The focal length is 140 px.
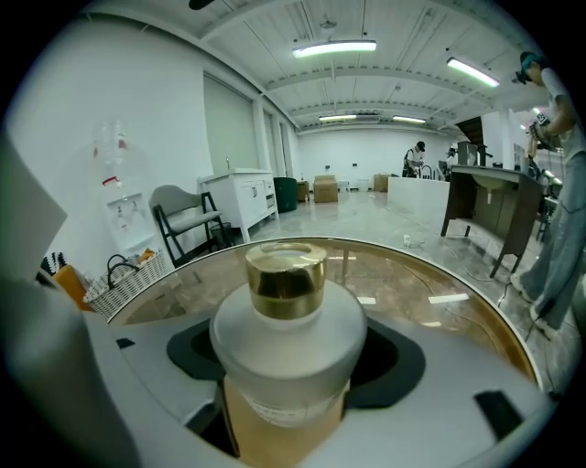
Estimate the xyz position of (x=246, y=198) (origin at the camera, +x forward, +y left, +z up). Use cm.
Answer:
(147.4, 50.7, 42.6)

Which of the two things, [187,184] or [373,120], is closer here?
[187,184]

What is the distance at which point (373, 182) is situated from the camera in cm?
482.0

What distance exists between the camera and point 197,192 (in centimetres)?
132.7

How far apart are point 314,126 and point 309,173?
1.896 meters

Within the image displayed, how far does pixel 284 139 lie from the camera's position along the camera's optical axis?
3.917 metres

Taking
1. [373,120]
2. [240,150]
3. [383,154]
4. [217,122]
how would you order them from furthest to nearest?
[383,154]
[373,120]
[240,150]
[217,122]

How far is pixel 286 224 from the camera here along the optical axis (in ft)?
6.584

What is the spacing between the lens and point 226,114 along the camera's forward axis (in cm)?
169.8

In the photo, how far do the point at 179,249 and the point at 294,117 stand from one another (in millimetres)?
4944

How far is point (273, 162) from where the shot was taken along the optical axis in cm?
347.9

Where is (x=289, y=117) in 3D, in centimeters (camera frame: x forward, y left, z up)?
(352.9, 7.6, 373.4)

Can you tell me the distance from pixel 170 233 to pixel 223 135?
1.824 metres

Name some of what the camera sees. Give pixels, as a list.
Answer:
- gold cap (286,277)
- container (286,353)

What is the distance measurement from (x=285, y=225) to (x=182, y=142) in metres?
1.612

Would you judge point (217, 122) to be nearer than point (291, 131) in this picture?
Yes

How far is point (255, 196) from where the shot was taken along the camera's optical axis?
1633mm

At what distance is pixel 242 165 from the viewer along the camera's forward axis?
2.268 m
